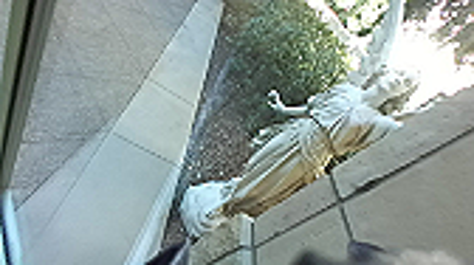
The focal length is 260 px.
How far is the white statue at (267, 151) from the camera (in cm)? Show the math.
Real span ≈ 124.0 cm
Edges: (182, 206), (394, 71)
Span in the image = sqrt((394 - 182)^2 + (206 - 71)^2) = 251 px
Depth = focal length * real span / span in the image = 260 * 124.0 / 251 = 128.4 cm
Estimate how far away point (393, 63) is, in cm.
119.3
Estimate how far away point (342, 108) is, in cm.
105.4
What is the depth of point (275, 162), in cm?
120.6
